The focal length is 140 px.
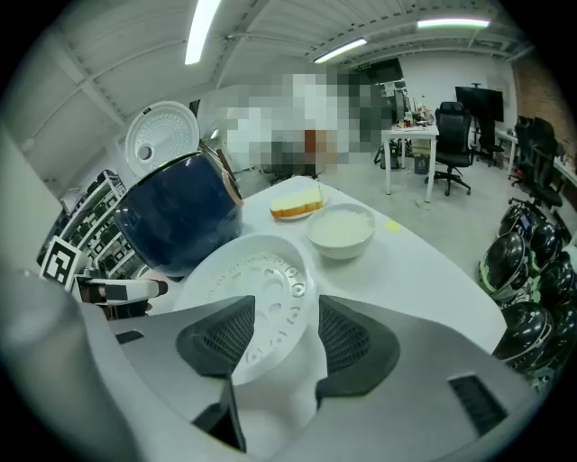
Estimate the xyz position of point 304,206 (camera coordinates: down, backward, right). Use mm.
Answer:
(-50, -294, 38)

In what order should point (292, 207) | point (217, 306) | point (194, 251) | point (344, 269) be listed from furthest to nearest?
1. point (292, 207)
2. point (194, 251)
3. point (344, 269)
4. point (217, 306)

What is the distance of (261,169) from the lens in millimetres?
3627

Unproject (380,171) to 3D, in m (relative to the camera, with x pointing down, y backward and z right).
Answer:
(-0.989, -1.992, 1.633)

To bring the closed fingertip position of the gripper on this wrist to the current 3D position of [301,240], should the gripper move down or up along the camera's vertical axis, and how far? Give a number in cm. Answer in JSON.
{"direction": "up", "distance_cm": 3.2}

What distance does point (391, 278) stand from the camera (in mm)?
134

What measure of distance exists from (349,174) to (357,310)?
2.715 meters

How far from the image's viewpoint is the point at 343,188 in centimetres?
198.9

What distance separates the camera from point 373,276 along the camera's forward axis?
0.479 feet

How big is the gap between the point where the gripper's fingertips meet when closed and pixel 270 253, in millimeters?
98

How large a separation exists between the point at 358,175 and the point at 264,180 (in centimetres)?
227.0

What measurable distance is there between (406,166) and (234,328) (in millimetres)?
3007

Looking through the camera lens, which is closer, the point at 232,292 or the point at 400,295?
the point at 400,295

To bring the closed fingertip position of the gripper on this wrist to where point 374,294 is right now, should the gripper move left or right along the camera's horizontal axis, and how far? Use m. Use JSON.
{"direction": "right", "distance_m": 0.106}

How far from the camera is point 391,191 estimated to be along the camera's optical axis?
4.849 feet

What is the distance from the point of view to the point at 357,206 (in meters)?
0.195

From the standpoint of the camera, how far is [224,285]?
193mm

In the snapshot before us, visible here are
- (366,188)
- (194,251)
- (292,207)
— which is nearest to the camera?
(194,251)

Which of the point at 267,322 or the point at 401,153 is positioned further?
the point at 401,153

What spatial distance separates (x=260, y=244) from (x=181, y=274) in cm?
19.3

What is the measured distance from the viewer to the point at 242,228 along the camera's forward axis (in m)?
0.367

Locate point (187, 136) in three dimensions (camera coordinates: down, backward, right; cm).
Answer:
(-29.1, -32.5, -31.1)

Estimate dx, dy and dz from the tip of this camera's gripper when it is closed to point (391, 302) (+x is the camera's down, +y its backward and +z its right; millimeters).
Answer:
(27, -8, 120)

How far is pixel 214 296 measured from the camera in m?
0.179

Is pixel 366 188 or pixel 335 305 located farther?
pixel 366 188

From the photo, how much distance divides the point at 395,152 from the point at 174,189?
2.883m

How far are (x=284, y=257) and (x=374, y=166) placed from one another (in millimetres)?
2948
